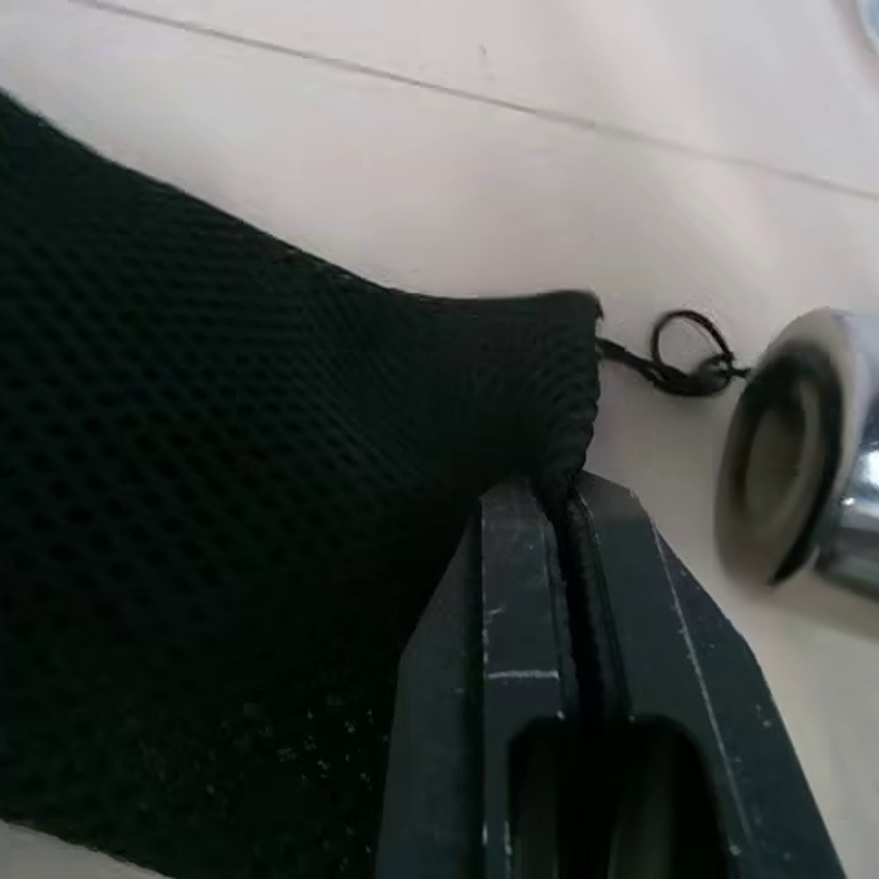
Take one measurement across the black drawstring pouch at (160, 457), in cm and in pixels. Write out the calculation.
Physical size: about 8.5 cm
Endpoints: (20, 821), (250, 227)
Size in the image = sqrt((250 - 20)^2 + (821 - 227)^2) = 637 px
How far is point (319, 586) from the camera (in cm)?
9.0
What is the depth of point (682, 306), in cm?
19.1
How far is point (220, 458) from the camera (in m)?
0.091
